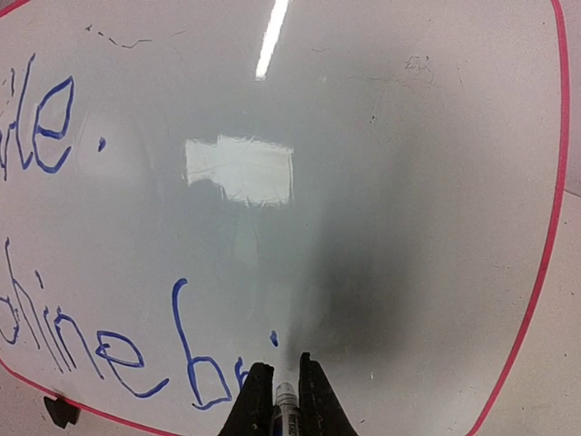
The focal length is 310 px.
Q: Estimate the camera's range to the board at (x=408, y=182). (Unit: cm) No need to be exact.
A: 12
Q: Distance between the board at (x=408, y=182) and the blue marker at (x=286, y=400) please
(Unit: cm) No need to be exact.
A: 10
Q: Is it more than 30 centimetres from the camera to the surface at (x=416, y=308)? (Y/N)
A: N
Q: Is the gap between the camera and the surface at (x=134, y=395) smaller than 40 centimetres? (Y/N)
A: Y
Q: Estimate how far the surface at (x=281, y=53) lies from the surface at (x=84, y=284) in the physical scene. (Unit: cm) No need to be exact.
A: 16
